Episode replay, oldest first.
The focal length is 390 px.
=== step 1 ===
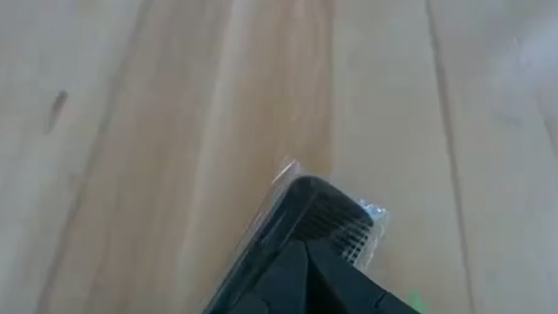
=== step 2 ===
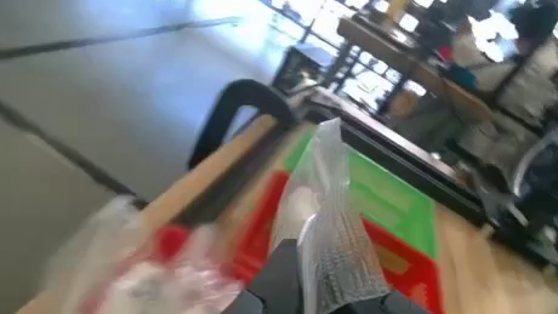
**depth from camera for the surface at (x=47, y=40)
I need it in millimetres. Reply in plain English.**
The camera is 1964 millimeters from the surface at (x=47, y=40).

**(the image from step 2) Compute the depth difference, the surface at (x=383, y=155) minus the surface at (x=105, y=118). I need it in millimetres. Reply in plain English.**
That's about -1059 millimeters.

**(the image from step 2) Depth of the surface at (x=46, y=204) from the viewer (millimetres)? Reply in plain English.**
It's roughly 1146 millimeters from the lens.

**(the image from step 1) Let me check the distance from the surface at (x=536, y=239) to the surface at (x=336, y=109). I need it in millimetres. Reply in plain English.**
Around 81 millimeters.

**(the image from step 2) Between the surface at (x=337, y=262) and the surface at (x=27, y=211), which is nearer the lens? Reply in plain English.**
The surface at (x=337, y=262), it seems.

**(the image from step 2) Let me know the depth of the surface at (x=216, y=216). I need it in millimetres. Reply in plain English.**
Around 285 millimeters.

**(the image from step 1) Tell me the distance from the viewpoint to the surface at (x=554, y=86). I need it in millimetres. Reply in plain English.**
Roughly 171 millimeters from the viewpoint.

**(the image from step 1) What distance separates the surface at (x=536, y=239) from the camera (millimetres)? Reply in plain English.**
Depth: 131 millimeters.

